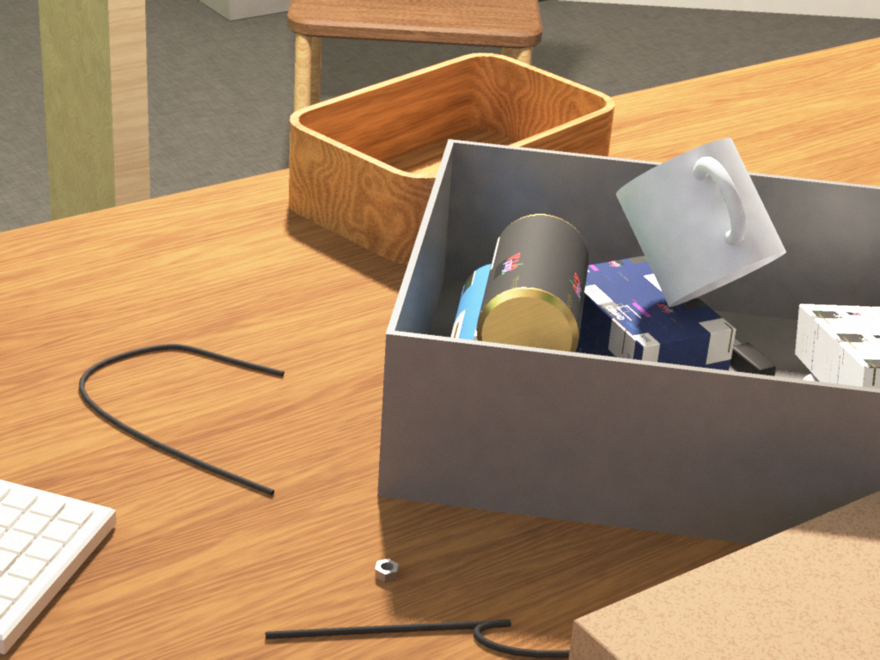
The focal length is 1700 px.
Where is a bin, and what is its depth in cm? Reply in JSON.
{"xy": [419, 137], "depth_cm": 154.5}
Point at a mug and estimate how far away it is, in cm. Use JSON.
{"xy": [699, 221], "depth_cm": 111.6}
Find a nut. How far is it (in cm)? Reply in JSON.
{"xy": [387, 571], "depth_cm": 100.6}
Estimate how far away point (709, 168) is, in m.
1.089
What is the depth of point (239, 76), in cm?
386.4
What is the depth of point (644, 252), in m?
1.155
